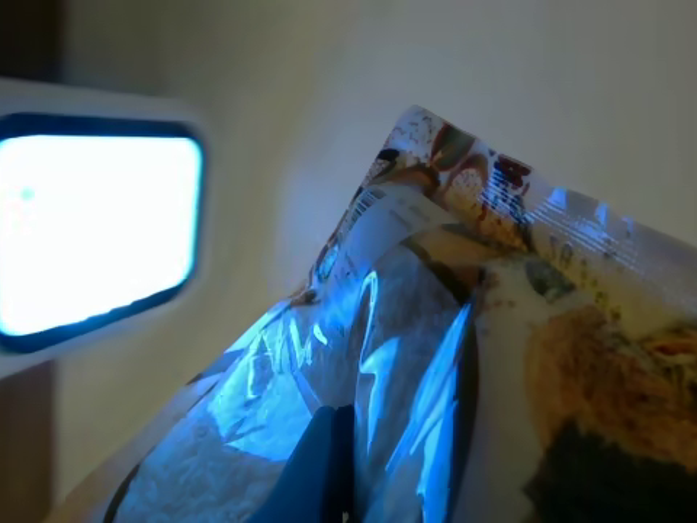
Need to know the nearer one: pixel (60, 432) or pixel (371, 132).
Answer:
Pixel (371, 132).
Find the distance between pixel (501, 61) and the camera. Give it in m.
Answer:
0.209 m.
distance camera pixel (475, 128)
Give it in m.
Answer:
0.217 m.
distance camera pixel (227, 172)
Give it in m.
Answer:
0.236 m.
